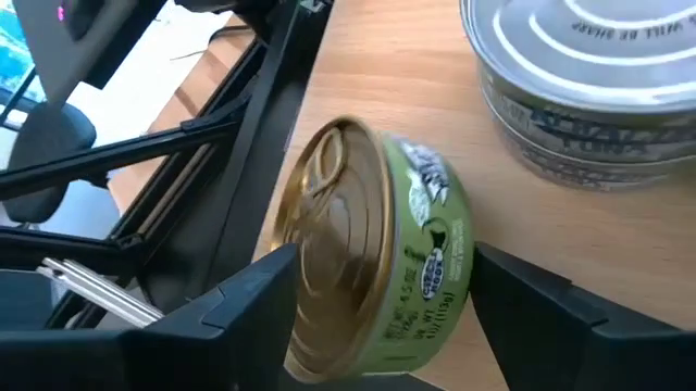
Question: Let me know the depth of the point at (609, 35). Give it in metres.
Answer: Approximately 0.080 metres.

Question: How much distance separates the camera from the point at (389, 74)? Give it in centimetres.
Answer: Somewhere near 17.7 centimetres.

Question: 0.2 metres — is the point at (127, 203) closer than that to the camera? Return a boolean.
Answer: False

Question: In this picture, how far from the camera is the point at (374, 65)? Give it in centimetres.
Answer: Roughly 18.3 centimetres from the viewpoint.

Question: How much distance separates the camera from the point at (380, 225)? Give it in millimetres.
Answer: About 90 millimetres.

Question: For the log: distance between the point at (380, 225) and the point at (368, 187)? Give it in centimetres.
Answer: Around 1.2 centimetres, point to point.

